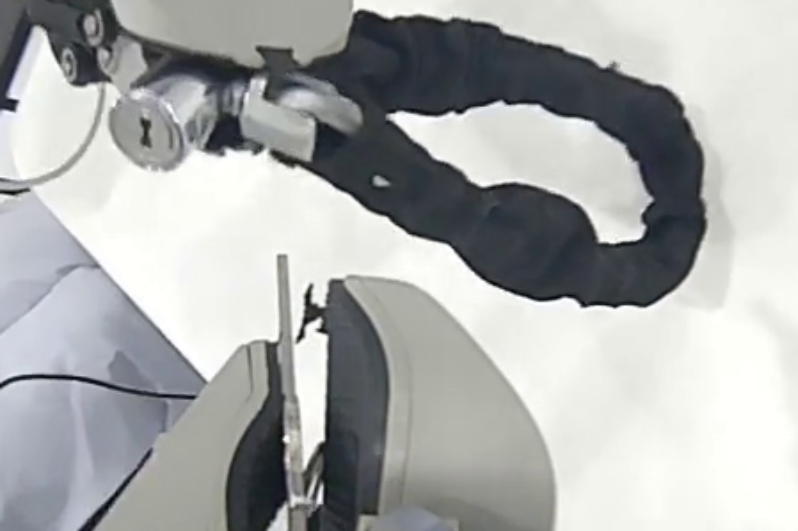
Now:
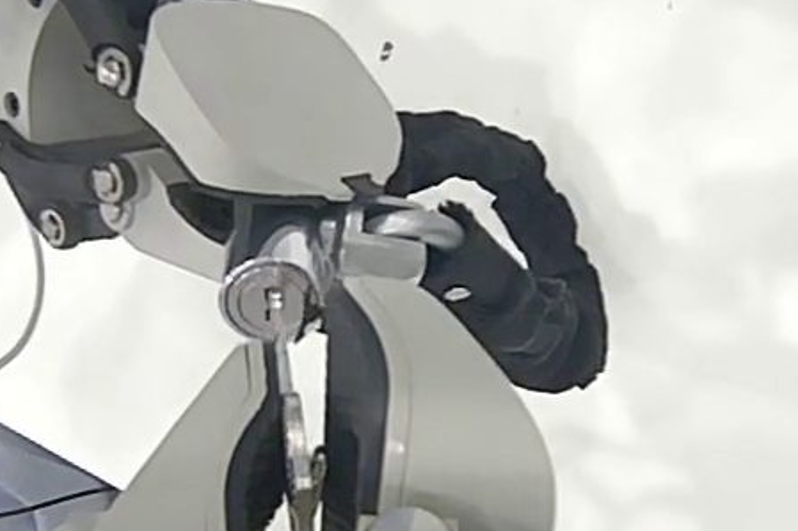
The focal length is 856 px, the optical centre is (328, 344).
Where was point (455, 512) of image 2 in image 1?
moved
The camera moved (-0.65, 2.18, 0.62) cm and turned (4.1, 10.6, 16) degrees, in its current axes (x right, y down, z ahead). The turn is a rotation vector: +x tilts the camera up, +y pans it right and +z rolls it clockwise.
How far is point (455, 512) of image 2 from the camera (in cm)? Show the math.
Same point in image 1: it moved, so can't triangulate
Depth by eye ≈ 9.6 cm
